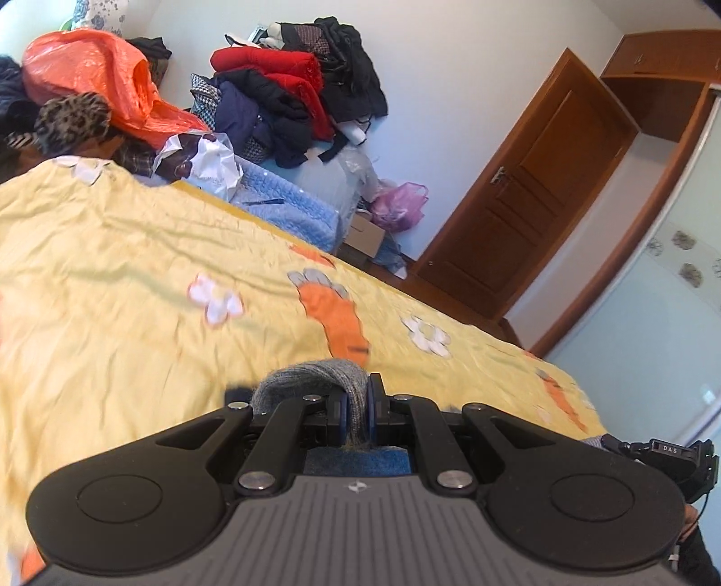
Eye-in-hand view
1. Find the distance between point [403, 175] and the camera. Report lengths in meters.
2.080 meters
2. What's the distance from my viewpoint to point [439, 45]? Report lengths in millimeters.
1611 millimeters
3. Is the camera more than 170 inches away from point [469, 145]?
nope
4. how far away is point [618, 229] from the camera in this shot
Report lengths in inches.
70.0 inches
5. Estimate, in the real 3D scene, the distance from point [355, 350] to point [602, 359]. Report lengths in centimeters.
123.5 centimeters
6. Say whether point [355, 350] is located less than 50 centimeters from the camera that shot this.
yep
